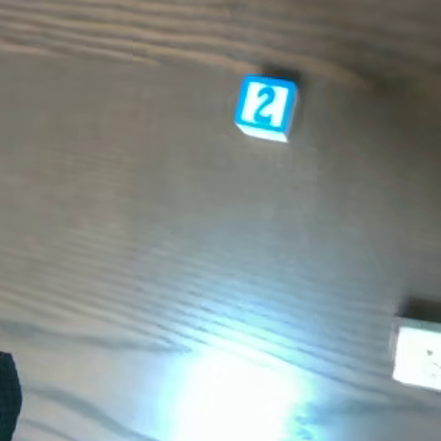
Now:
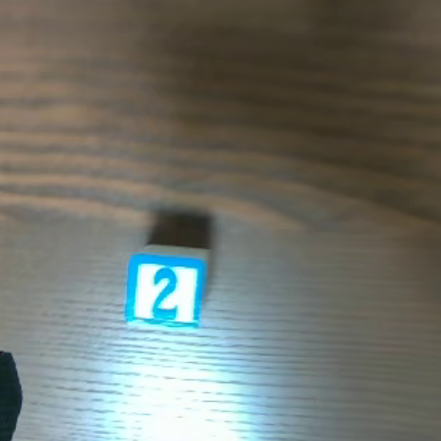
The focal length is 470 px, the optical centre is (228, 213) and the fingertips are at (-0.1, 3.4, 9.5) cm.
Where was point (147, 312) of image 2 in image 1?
[250, 116]
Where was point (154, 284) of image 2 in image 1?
[258, 97]
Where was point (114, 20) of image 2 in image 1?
out of view
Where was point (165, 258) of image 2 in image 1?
[267, 79]
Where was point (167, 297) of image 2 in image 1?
[266, 107]
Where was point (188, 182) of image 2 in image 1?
[290, 46]
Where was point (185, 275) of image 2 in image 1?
[280, 93]
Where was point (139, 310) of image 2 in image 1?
[244, 114]
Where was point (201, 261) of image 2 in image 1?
[292, 86]
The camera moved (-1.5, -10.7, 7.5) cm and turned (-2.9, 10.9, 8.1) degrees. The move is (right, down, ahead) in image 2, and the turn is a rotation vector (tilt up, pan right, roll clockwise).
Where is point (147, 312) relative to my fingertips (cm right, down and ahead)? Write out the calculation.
Match in image 1: (250, 116)
Lens distortion: small
Without the rotation = (250, 116) rotated by (2.9, -10.9, -8.1) degrees = (144, 94)
Shift in y = 94 - 312 = -218 px
Pixels from centre = 94 - 213 = -119 px
Depth = (focal length × move down - pixels from centre × move ahead) / shift = (470 × (-10.7) - (-119) × 7.5) / (-218) = (-5029 - (-892.5)) / (-218) = -4136.5 / (-218) = 19.0 cm
Right of the camera = (x - centre x) × depth / focal length = (147 - 228) × 19.0 / 470 = -3.3 cm
Down from the camera = (y - centre y) × depth / focal length = (312 - 213) × 19.0 / 470 = 4.0 cm
Offset = (right, down, depth) - fingertips = (-3.3, 4.0, 19.0) - (-0.1, 3.4, 9.5) = (-3.2, 0.6, 9.5) cm
Between the fingers? no
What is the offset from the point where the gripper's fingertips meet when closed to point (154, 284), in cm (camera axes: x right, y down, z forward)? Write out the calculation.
Match in image 1: (258, 97)
Lens distortion: small
Without the rotation = (258, 97) rotated by (2.9, -10.9, -8.1) degrees = (149, 73)
Shift in y = 73 - 284 = -211 px
Pixels from centre = 73 - 213 = -140 px
Depth = (focal length × move down - pixels from centre × move ahead) / shift = (470 × (-10.7) - (-140) × 7.5) / (-211) = (-5029 - (-1050)) / (-211) = -3979 / (-211) = 18.9 cm
Right of the camera = (x - centre x) × depth / focal length = (154 - 228) × 18.9 / 470 = -3.0 cm
Down from the camera = (y - centre y) × depth / focal length = (284 - 213) × 18.9 / 470 = 2.9 cm
Offset = (right, down, depth) - fingertips = (-3.0, 2.9, 18.9) - (-0.1, 3.4, 9.5) = (-2.9, -0.5, 9.4) cm
Between the fingers? no
